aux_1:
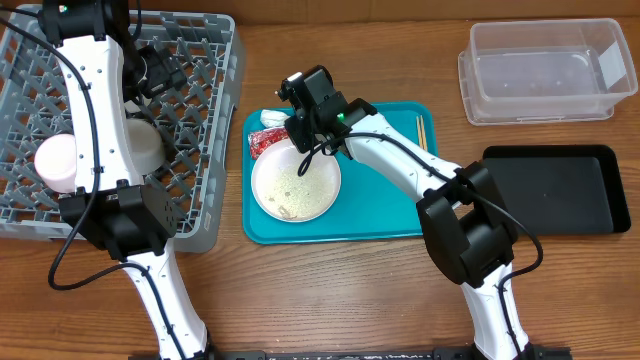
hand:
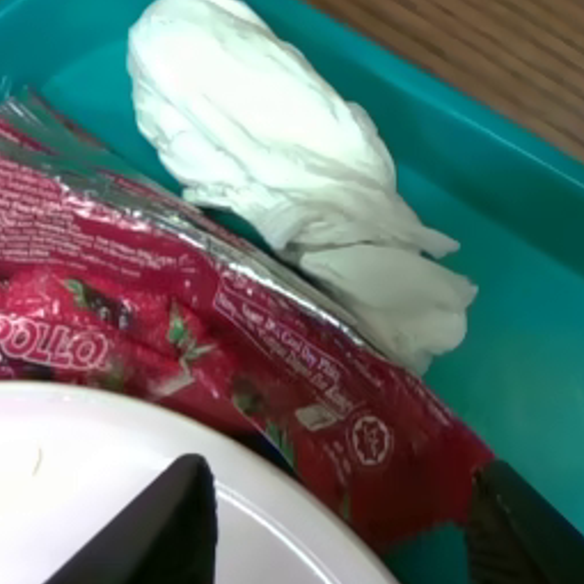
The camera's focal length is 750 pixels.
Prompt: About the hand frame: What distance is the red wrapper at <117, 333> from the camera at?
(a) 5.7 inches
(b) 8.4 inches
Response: (a)

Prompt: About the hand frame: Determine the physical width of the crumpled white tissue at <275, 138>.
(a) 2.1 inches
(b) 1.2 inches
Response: (b)

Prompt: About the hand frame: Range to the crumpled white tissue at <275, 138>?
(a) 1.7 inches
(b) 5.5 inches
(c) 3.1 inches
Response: (b)

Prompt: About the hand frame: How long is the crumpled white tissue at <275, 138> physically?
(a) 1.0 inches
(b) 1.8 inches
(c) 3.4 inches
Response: (c)

